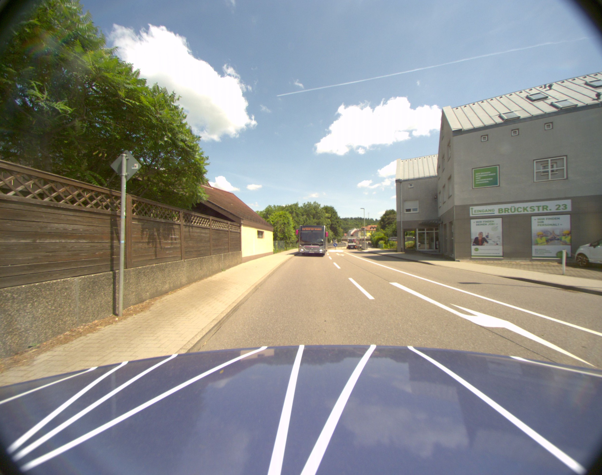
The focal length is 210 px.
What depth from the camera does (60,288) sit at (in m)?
3.16

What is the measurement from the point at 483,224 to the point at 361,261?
8.01 metres

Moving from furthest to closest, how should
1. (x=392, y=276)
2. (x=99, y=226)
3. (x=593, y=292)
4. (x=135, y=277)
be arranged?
(x=392, y=276)
(x=593, y=292)
(x=135, y=277)
(x=99, y=226)

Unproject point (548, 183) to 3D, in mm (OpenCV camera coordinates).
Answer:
(13842, -3187, 11899)

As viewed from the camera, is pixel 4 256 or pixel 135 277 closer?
pixel 4 256

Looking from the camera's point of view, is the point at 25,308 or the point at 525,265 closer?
the point at 25,308

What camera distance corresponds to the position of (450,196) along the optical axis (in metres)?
15.8

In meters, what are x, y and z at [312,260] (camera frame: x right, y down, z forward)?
(0.85, 1.68, 16.98)

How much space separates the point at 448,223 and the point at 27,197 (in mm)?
20153

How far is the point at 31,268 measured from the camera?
2.83 meters

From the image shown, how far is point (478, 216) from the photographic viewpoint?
43.5 feet

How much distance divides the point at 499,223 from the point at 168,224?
56.4 feet

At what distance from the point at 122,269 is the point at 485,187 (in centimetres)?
1780

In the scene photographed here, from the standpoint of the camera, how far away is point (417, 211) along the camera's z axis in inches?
947

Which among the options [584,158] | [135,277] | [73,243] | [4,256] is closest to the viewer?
[4,256]

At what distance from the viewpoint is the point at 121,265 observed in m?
3.96

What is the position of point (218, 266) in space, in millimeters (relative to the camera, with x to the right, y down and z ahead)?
(-3534, 1134, 8953)

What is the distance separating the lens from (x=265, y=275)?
29.4 feet

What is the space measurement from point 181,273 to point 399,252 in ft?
78.8

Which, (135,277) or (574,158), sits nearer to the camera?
(135,277)

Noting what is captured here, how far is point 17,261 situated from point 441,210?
78.7 ft

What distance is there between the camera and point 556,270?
33.5ft

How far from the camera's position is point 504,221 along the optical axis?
1273cm
